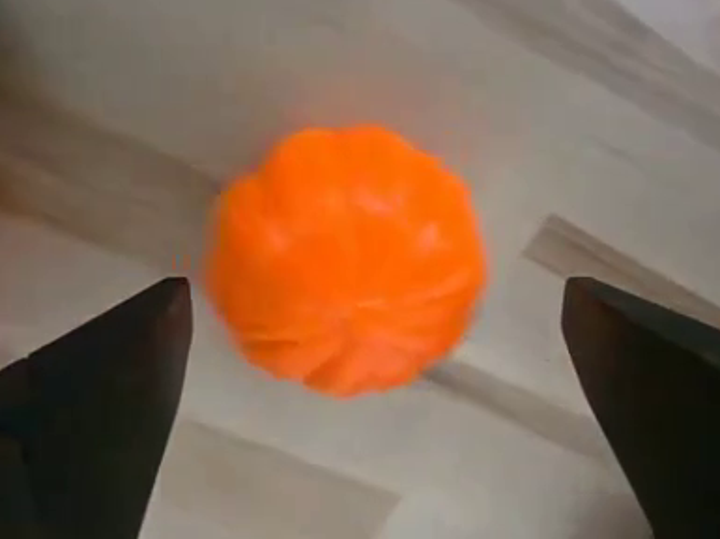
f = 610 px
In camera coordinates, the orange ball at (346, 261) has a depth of 9.7 centimetres.
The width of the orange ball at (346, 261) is 4.8 centimetres.
